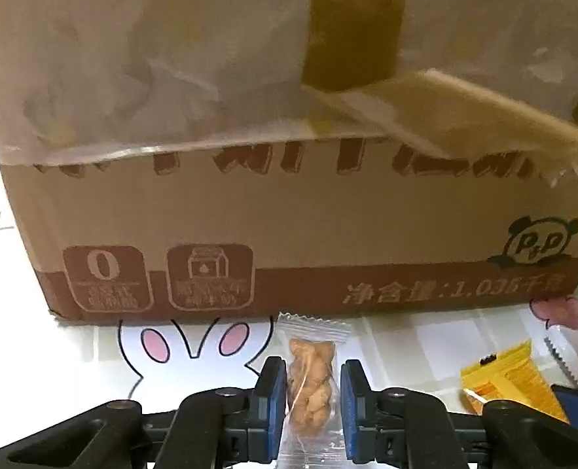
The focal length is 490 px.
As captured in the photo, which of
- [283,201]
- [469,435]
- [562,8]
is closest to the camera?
[469,435]

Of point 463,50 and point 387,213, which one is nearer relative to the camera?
point 463,50

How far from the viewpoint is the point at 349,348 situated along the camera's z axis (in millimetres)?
218

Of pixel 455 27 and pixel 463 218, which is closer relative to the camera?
pixel 455 27

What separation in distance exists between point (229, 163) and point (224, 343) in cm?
9.1

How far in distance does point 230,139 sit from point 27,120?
69mm

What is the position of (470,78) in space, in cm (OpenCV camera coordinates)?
(5.8, -5.1, 14.4)

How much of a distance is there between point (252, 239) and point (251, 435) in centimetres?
10.2

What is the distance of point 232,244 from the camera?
0.616 feet

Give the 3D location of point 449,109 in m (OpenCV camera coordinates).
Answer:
(0.045, -0.036, 0.131)

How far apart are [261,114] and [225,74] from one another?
0.017 meters

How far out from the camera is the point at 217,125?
0.488 ft

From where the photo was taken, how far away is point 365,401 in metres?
0.103

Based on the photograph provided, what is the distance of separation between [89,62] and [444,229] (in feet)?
0.493

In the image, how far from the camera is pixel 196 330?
21.9cm

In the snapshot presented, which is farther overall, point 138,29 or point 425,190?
point 425,190

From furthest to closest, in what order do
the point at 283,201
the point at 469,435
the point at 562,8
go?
the point at 283,201, the point at 562,8, the point at 469,435

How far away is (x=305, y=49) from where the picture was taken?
0.131m

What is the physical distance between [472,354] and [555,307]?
0.226 ft

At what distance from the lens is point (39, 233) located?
0.174m

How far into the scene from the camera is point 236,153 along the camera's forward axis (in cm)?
15.9

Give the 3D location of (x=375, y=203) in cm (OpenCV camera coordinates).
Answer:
(3.3, -1.2, 18.2)

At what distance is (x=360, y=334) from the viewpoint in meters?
0.224
